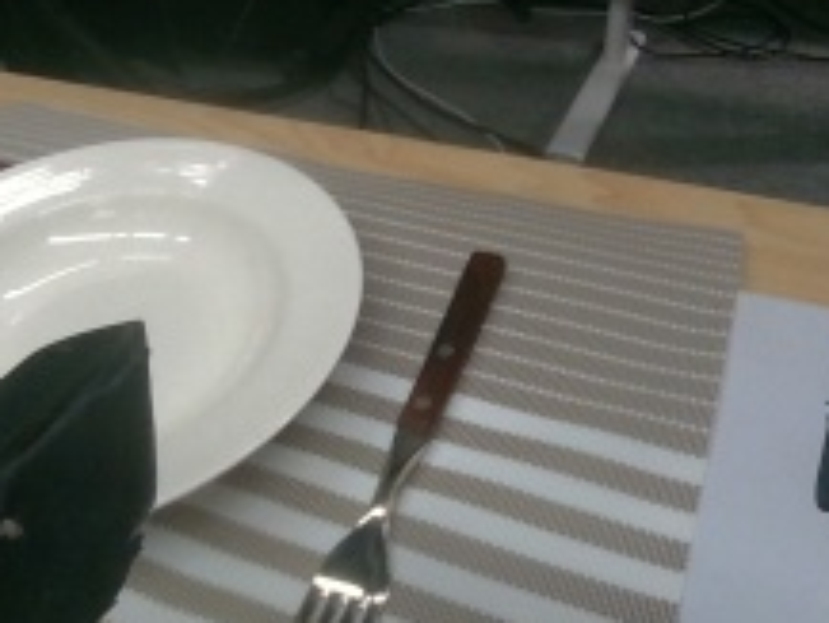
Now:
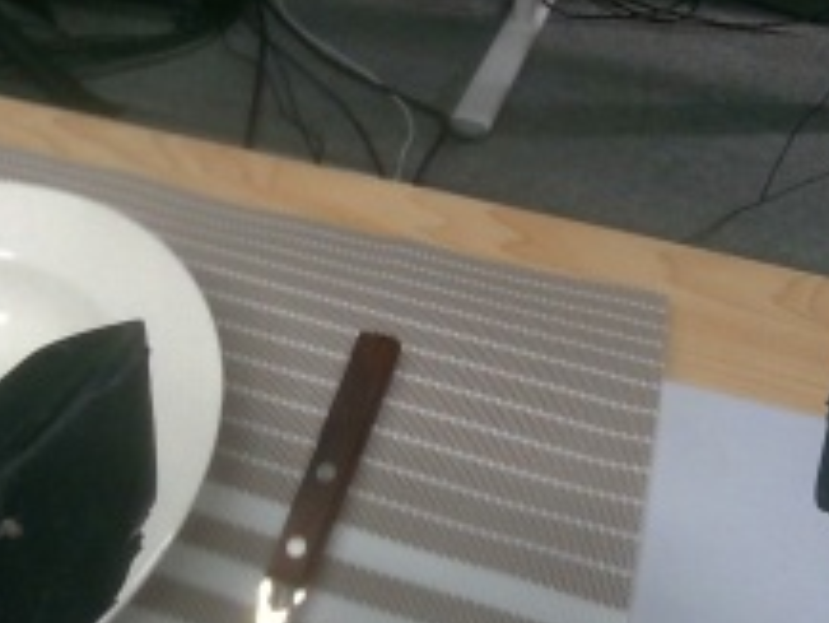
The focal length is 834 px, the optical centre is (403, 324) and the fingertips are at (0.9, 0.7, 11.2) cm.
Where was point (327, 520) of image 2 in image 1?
[446, 389]
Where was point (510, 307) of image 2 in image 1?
[600, 240]
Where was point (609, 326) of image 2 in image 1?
[689, 254]
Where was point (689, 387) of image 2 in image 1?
[762, 296]
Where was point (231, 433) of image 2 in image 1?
[363, 328]
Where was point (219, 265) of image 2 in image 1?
[351, 212]
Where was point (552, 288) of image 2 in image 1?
[638, 228]
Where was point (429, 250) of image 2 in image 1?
[528, 201]
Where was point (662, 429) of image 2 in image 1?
[737, 327]
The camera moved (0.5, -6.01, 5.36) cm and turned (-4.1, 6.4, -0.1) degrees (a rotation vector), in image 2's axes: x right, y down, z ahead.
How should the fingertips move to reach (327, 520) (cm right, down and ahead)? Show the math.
In image 1: (446, 389)
Lens distortion: small
With the camera's turn undone = (446, 389) rotated by (4.1, -6.4, 0.1) degrees = (353, 329)
Parallax in y = 329 - 520 = -191 px
Pixels from centre = 329 - 324 = 5 px
Depth = (focal length · move down - pixels from centre · move ahead) / parallax = (834 · (-6.01) - 5 · 5.36) / (-191) = (-5012.34 - 26.8) / (-191) = -5039.14 / (-191) = 26.4 cm
Right of the camera = (x - centre x) · depth / focal length = (327 - 403) · 26.4 / 834 = -2.4 cm
Down from the camera = (y - centre y) · depth / focal length = (520 - 324) · 26.4 / 834 = 6.2 cm
Offset = (right, down, depth) - fingertips = (-2.4, 6.2, 26.4) - (0.9, 0.7, 11.2) = (-3.3, 5.5, 15.2) cm
Between the fingers? no
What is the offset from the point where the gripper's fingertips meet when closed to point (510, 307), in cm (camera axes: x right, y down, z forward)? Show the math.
In image 1: (600, 240)
Lens distortion: small
With the camera's turn undone = (600, 240) rotated by (4.1, -6.4, 0.1) degrees = (505, 182)
Parallax in y = 182 - 307 = -125 px
Pixels from centre = 182 - 324 = -142 px
Depth = (focal length · move down - pixels from centre · move ahead) / parallax = (834 · (-6.01) - (-142) · 5.36) / (-125) = (-5012.34 - (-761.12)) / (-125) = -4251.22 / (-125) = 34.0 cm
Right of the camera = (x - centre x) · depth / focal length = (510 - 403) · 34.0 / 834 = 4.4 cm
Down from the camera = (y - centre y) · depth / focal length = (307 - 324) · 34.0 / 834 = -0.7 cm
Offset = (right, down, depth) - fingertips = (4.4, -0.7, 34.0) - (0.9, 0.7, 11.2) = (3.5, -1.4, 22.8) cm
Between the fingers? no
